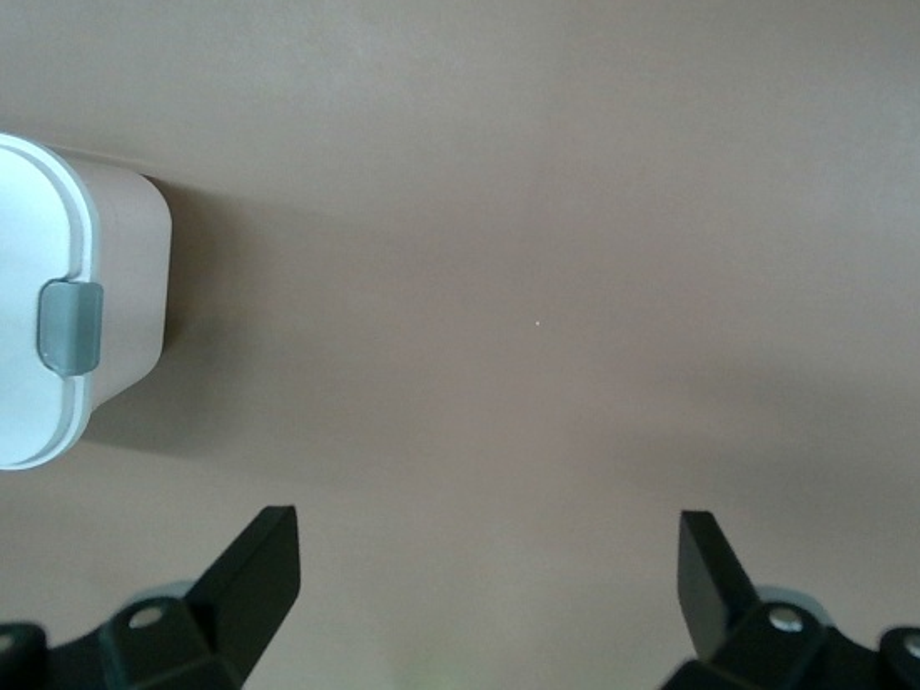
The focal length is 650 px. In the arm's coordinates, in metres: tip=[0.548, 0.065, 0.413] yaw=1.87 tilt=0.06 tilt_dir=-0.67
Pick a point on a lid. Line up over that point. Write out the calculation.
Lid: pixel (50, 296)
Going straight down, the gripper lands at: (543, 289)
Error right in the picture ≈ -0.327 m
Error up in the picture ≈ 0.019 m
Picture right, in the arm's axes = (cos(yaw), sin(yaw)) = (cos(1.87), sin(1.87)) = (-0.295, 0.956)
Picture up, in the arm's axes = (-sin(yaw), cos(yaw)) = (-0.956, -0.295)
Move = error right × picture right + error up × picture up = -0.327 × (-0.295, 0.956) + 0.019 × (-0.956, -0.295) = (0.078, -0.318) m
Goal = tip + move = (0.548, 0.065) + (0.078, -0.318) = (0.626, -0.253) m
Distance to move = √(0.078² + (-0.318)²) = 0.327 m
Lined up before the move (within 0.02 m)? 0.327 ≥ 0.02, so no
